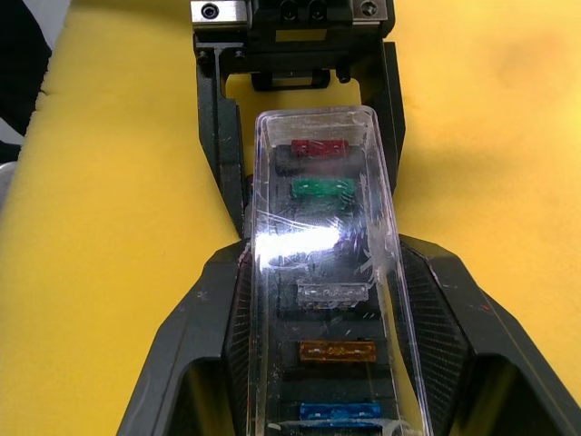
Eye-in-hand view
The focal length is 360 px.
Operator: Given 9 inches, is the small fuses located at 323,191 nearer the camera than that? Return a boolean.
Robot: true
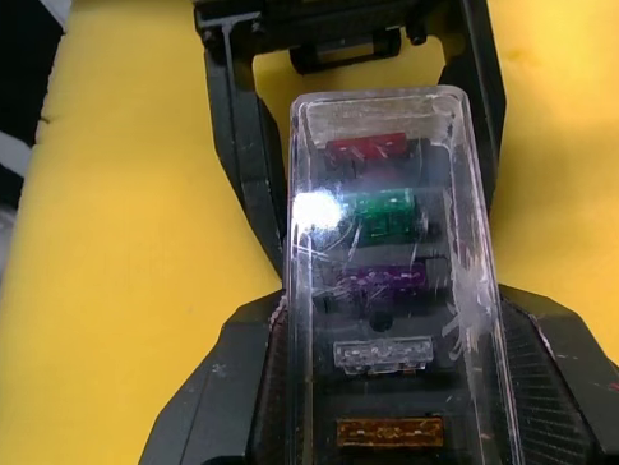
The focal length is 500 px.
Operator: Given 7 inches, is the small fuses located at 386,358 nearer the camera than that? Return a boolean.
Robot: true
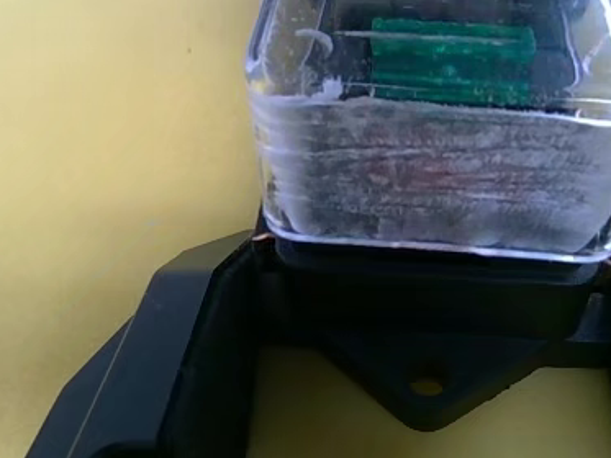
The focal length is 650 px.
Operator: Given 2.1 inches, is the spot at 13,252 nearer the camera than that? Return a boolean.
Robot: false
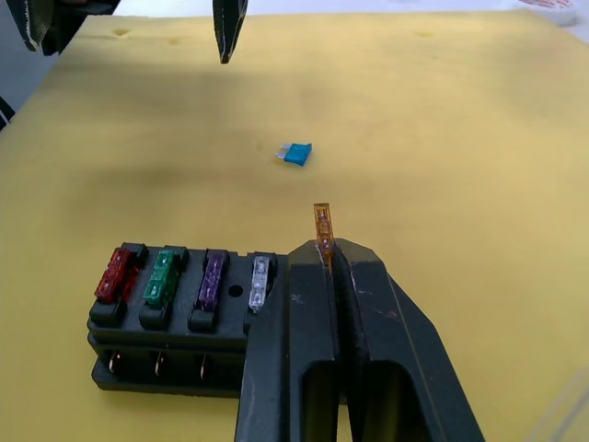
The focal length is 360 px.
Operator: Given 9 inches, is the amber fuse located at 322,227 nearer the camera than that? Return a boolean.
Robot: true
